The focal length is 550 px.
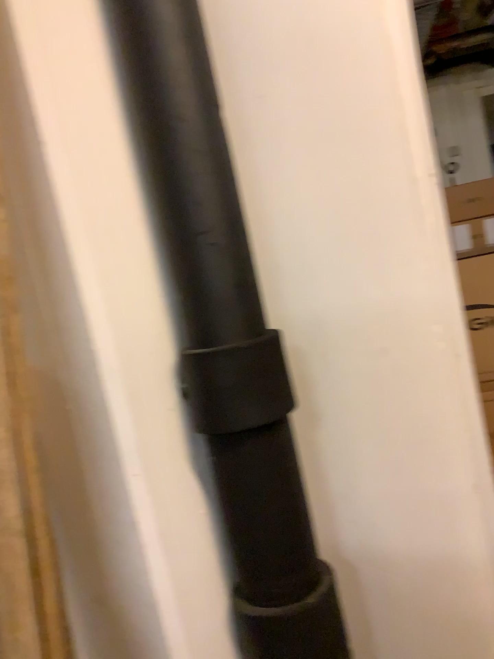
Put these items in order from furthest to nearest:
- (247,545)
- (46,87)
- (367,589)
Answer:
(367,589) > (247,545) > (46,87)

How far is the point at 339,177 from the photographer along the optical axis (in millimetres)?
1064

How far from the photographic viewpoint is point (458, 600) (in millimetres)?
1148

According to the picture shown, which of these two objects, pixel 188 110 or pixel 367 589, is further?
pixel 367 589

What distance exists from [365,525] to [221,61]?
1034 mm

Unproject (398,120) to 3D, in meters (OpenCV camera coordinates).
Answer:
(0.28, -0.37, 1.02)

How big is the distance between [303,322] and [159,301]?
12.8 inches

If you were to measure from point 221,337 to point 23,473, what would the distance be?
1.23 feet

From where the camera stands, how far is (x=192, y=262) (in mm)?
926

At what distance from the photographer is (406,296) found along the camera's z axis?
105cm

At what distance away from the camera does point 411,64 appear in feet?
3.49

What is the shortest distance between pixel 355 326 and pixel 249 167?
0.40 meters

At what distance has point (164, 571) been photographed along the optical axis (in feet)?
3.08

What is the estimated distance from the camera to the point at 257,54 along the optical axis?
1.09 m

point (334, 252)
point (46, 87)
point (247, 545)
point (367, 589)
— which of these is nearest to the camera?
point (46, 87)

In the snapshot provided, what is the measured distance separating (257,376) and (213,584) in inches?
16.8

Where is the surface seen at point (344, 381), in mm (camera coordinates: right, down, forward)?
(208, 123, 1158)

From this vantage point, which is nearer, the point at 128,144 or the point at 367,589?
the point at 128,144

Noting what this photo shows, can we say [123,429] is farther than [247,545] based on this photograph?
No

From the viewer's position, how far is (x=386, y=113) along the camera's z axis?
101cm

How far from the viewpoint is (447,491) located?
3.62 feet

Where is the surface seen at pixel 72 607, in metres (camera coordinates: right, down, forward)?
(-0.34, 0.55, 1.06)

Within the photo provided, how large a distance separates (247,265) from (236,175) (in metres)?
0.31
